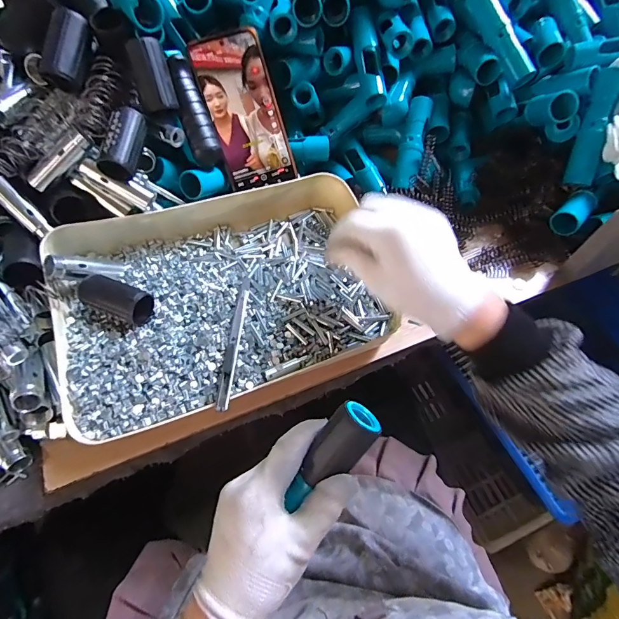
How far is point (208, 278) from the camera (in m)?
0.37
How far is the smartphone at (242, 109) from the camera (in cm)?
42.6
